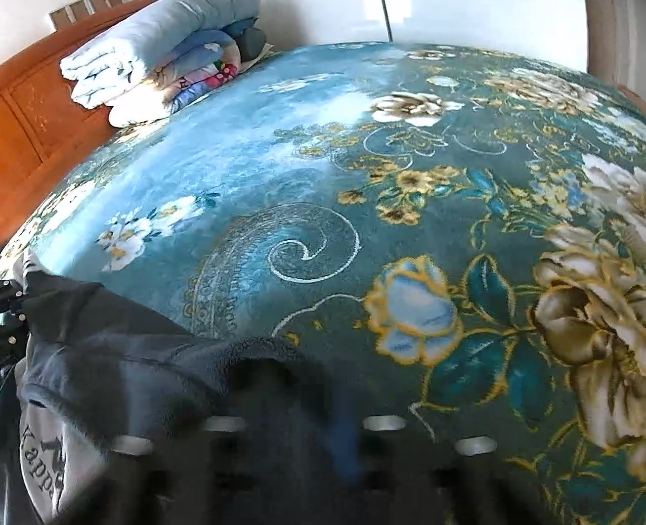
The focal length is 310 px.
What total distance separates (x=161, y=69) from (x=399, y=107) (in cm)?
79.5

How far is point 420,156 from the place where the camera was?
331 mm

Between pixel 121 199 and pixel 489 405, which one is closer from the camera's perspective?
pixel 489 405

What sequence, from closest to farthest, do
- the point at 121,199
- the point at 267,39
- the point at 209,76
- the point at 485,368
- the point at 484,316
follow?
the point at 485,368
the point at 484,316
the point at 121,199
the point at 209,76
the point at 267,39

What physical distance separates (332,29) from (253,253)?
1537 millimetres

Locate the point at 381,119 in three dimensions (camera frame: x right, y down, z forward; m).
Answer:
(0.093, -0.221, 0.425)

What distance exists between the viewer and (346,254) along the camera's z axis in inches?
9.88

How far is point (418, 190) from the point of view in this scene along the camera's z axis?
0.943 ft

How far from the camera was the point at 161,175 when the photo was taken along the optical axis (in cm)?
48.7

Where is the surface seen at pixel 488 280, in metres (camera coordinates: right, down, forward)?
(0.122, 0.011, 0.199)

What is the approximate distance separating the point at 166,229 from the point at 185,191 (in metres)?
0.087

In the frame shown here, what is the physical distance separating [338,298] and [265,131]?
388 mm

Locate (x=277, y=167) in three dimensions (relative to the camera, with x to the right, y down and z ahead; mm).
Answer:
(-59, -126, 386)

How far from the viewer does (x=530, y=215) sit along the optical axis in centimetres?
23.4

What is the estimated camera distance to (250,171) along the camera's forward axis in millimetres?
397

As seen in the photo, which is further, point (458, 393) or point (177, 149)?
point (177, 149)

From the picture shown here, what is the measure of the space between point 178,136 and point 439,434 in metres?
0.765

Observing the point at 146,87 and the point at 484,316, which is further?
the point at 146,87

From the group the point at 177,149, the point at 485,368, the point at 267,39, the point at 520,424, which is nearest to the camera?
the point at 520,424

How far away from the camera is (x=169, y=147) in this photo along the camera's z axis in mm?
593

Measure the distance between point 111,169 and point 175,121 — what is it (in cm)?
24.3

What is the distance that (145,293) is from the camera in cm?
28.1

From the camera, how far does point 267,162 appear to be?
0.404 m
